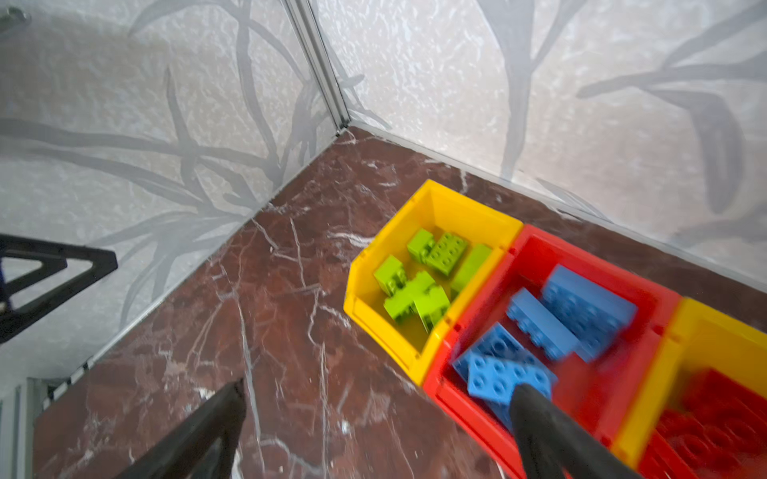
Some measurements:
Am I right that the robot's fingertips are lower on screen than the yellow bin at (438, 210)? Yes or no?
Yes.

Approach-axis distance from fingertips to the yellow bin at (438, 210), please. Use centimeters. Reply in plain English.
Along the tool axis, the yellow bin at (438, 210) sits beyond the tool tip by 27.2 centimeters.

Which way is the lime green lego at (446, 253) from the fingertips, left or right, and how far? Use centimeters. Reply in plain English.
To be in line with the lime green lego at (446, 253), the fingertips should slide 9.5 centimeters right.

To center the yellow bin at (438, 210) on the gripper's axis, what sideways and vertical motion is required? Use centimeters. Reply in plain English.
The alignment correction needed for the yellow bin at (438, 210) in the end effector's frame is 8.9 centimeters right and 3.9 centimeters down.

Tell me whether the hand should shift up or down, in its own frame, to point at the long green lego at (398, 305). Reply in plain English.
In the tool frame, the vertical direction toward the long green lego at (398, 305) is down.

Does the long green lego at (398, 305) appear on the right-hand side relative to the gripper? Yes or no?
Yes

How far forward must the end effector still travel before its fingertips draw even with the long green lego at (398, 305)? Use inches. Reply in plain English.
In the pointing direction, the distance still to close between the jaws and the long green lego at (398, 305) is 7.3 inches.

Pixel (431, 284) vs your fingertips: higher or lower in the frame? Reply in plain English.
In the frame, pixel (431, 284) appears higher than the fingertips.

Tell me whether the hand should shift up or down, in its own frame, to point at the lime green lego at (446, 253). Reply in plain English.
To aim directly at the lime green lego at (446, 253), the end effector must shift, in its own frame, down.

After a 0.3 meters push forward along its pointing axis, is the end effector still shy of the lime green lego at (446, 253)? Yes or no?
No

